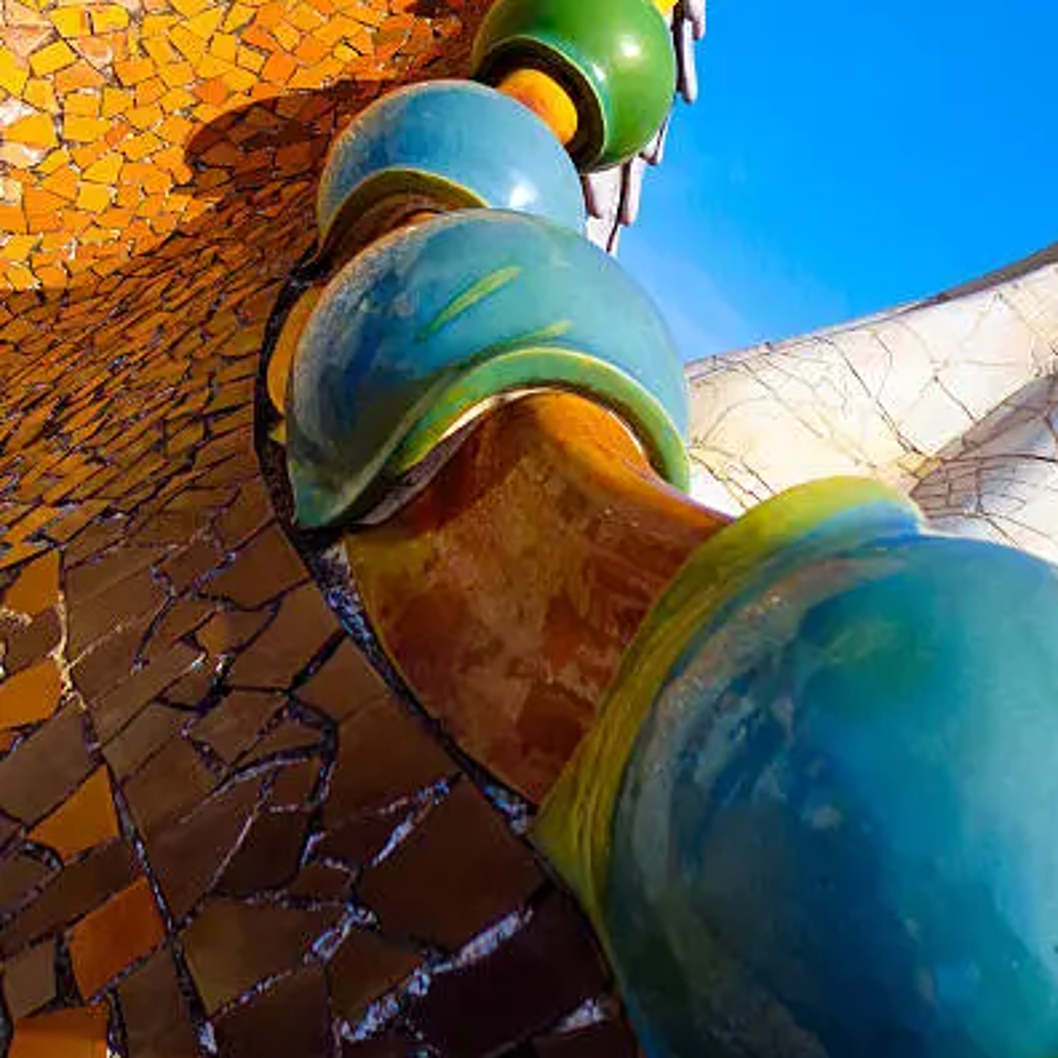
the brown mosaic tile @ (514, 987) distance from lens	104 centimetres.
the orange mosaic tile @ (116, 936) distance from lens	112 centimetres.
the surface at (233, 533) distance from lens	140 centimetres.
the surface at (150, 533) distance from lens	144 centimetres.
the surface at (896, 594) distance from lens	89 centimetres.
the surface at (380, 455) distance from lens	116 centimetres.
